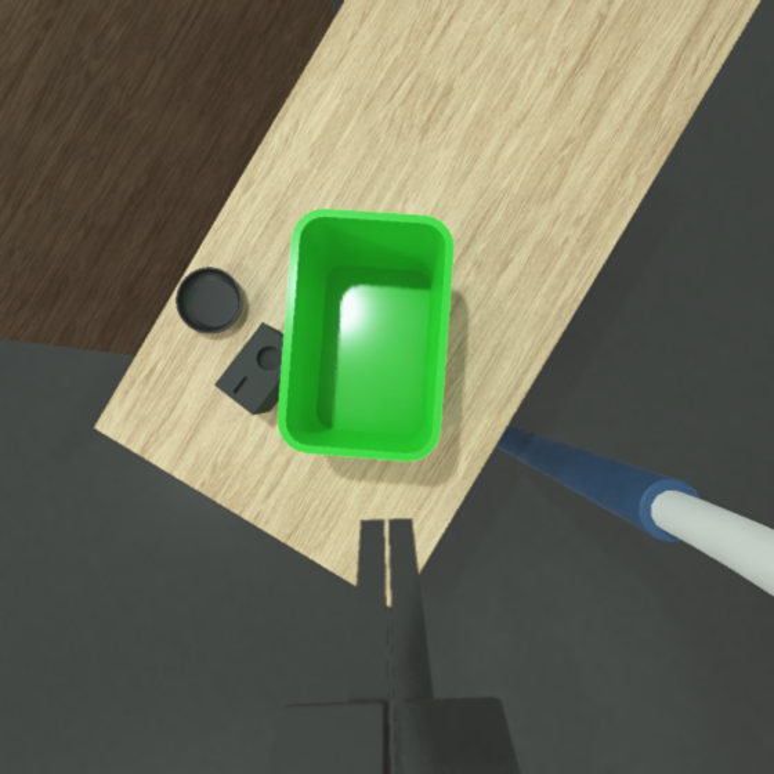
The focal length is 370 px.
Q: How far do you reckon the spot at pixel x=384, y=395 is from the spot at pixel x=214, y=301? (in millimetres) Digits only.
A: 292
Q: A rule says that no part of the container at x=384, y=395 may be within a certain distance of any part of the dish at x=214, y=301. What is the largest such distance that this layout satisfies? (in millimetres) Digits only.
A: 108
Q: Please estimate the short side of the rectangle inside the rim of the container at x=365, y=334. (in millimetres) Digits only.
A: 155
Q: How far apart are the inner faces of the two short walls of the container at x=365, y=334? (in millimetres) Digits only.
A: 243
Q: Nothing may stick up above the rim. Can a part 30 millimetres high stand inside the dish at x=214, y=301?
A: Nope.
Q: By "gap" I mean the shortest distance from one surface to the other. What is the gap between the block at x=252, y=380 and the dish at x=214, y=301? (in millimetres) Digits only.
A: 50
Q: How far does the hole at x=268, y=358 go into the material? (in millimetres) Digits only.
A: 12
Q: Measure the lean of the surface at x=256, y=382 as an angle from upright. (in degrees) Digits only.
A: 90
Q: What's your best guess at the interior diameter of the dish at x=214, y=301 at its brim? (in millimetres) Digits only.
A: 91
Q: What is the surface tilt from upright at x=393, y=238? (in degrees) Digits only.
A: 0
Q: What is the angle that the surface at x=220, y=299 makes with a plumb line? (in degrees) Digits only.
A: 90
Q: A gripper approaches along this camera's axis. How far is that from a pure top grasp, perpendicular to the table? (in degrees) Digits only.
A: 1
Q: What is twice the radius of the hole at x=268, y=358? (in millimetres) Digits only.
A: 33
